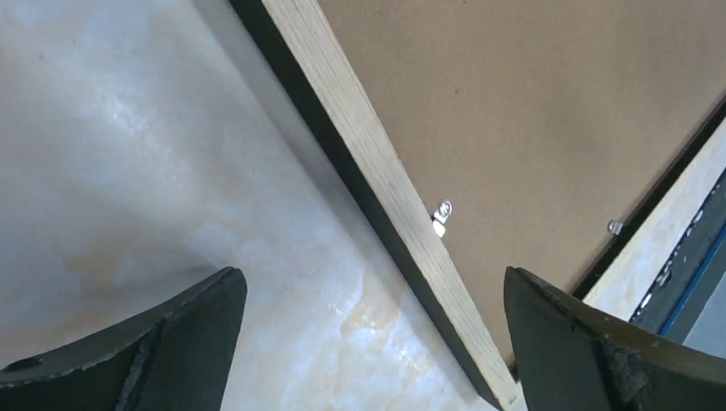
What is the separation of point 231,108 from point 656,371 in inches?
5.04

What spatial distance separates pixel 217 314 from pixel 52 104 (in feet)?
0.225

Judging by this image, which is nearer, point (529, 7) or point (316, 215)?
point (316, 215)

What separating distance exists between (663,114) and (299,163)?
25.2 centimetres

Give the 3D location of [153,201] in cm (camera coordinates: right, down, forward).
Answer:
(-6.3, -0.1, 13.7)

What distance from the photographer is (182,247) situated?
146 mm

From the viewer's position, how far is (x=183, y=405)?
101mm

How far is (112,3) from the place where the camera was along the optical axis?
0.120 meters

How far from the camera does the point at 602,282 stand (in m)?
0.278

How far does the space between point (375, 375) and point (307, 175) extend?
105mm

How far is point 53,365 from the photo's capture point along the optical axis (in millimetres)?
71

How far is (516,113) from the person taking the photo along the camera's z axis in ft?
0.695

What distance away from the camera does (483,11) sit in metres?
0.185

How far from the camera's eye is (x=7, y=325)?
124 millimetres

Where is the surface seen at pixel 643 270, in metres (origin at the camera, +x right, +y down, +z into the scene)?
(0.225, 0.052, 0.356)

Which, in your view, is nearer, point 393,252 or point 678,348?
point 678,348

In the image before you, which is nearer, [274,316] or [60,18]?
[60,18]
